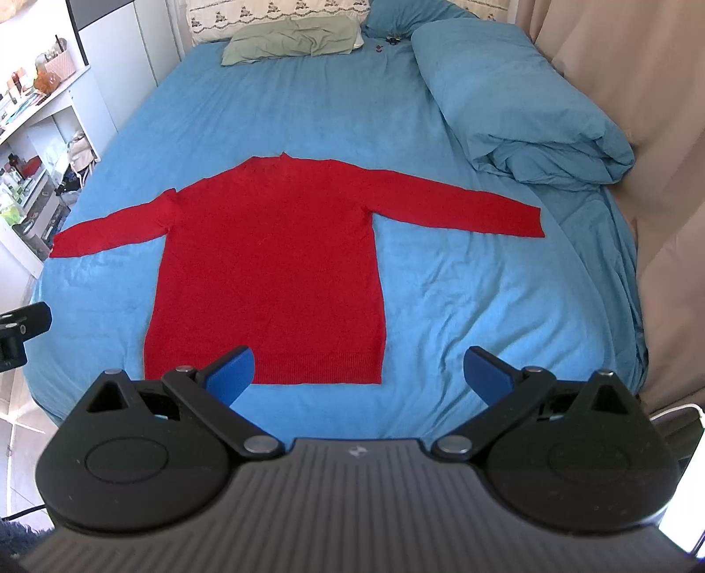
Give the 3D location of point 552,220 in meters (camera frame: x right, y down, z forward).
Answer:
(0.477, -0.140, 0.695)

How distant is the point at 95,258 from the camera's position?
63.7 centimetres

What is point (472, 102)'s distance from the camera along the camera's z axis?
2.574 feet

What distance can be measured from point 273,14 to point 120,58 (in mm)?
811

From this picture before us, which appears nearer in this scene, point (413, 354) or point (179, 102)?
point (413, 354)

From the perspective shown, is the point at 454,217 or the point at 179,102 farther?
the point at 179,102

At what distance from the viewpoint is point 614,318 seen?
566 mm

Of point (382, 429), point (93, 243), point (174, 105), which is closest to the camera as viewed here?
point (382, 429)

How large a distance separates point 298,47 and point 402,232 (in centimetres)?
111.9

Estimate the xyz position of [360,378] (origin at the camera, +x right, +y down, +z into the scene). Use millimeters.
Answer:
(4, 166, 520)

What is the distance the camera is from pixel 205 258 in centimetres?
64.3

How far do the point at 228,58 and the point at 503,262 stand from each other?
1.45 meters

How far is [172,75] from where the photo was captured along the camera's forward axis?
117.8 cm

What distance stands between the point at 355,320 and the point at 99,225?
737mm

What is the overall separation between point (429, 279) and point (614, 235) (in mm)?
562

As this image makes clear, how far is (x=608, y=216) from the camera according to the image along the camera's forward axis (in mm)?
711

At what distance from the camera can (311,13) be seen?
1276mm

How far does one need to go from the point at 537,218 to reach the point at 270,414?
2.331 ft

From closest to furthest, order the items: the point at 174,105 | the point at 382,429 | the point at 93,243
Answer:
1. the point at 382,429
2. the point at 93,243
3. the point at 174,105

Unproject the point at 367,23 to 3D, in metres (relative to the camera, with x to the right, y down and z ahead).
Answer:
(0.050, -1.285, 1.302)

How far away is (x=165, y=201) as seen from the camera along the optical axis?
0.73 m

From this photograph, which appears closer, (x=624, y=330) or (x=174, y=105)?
(x=624, y=330)

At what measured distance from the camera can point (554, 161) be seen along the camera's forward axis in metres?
0.71
